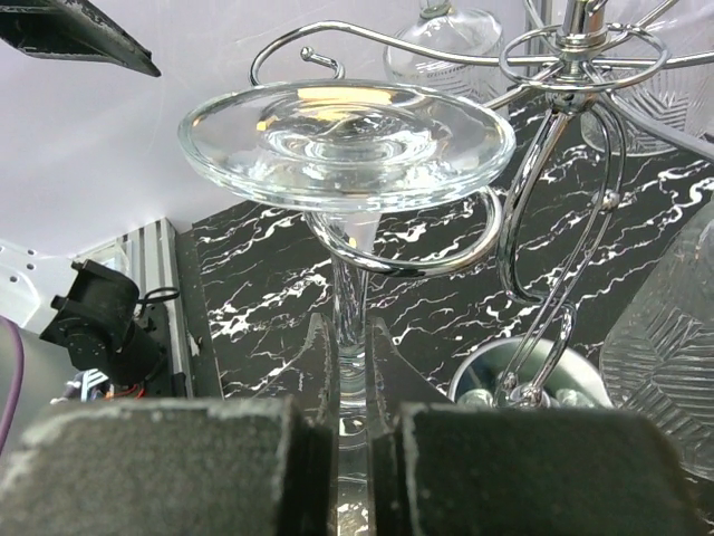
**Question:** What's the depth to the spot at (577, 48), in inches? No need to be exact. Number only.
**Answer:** 6

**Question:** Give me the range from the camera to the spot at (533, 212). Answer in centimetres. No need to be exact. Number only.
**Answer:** 55

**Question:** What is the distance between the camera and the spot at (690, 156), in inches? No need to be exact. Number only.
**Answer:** 22

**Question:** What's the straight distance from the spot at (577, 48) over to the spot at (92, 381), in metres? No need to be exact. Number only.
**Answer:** 0.61

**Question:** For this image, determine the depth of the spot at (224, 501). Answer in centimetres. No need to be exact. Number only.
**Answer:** 3

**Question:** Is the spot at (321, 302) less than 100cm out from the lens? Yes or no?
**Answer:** Yes

